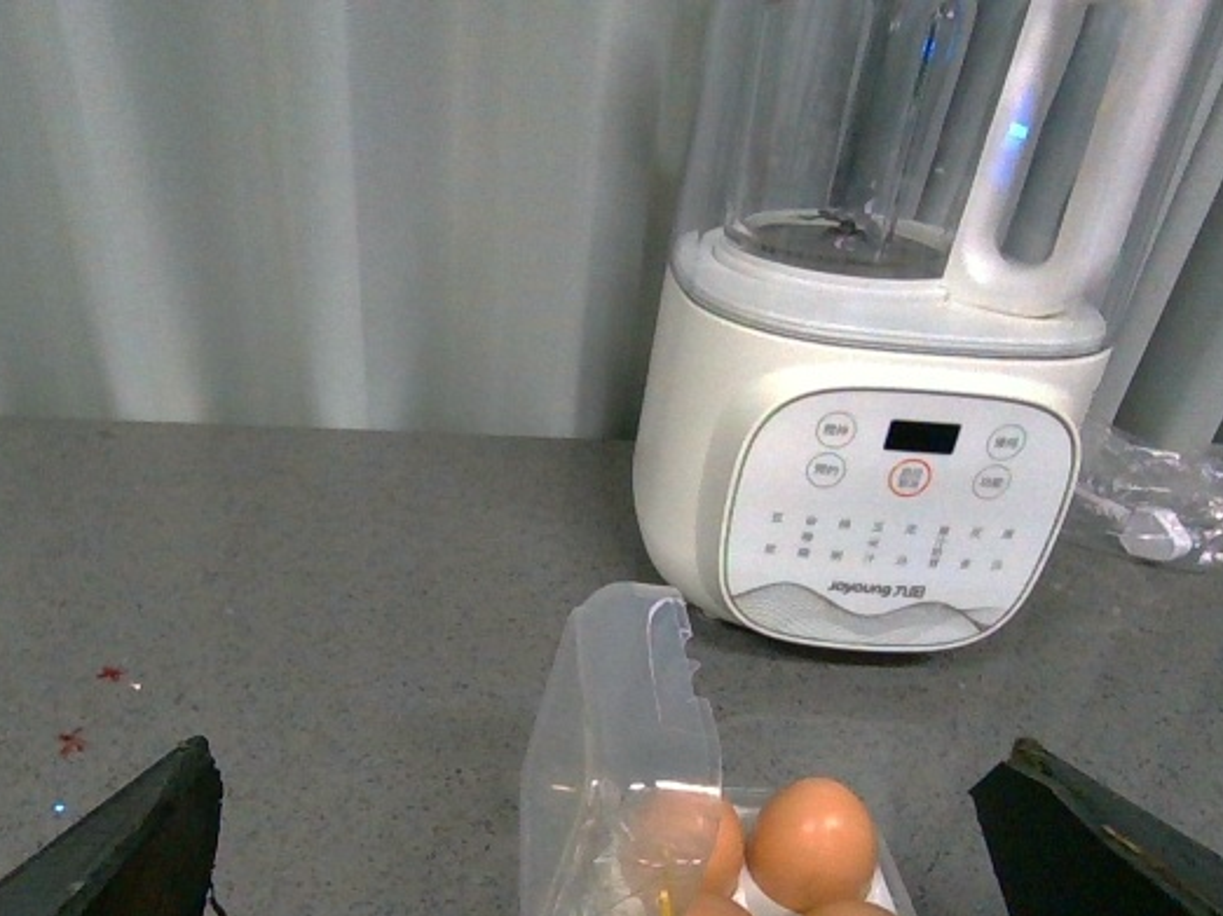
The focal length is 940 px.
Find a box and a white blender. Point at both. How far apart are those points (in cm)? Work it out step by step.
Box: at (624, 732), depth ≈ 23.2 cm
White blender: at (917, 181), depth ≈ 46.2 cm
Difference across the image ≈ 29.2 cm
Depth difference = 46.2 - 23.2 = 23.0 cm
Straight-line distance = √(difference across the image² + depth difference²) = √(29.2² + 23.0²) = 37.2 cm
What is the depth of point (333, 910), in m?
0.343
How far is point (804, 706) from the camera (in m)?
0.461
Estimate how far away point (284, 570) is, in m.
0.533
